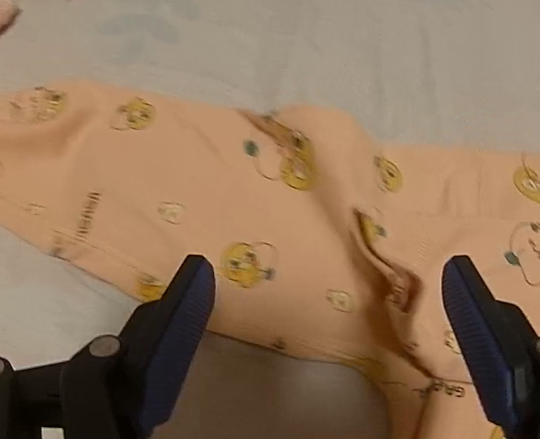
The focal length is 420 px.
The lilac bed sheet at 332,22 sits 30.7 cm from the camera.
In this image, the depth of pixel 263,244 is roughly 20.8 cm.
Pixel 441,110 has a depth from the camera of 26.5 cm.
The picture puts pixel 31,14 at a depth of 29.6 cm.
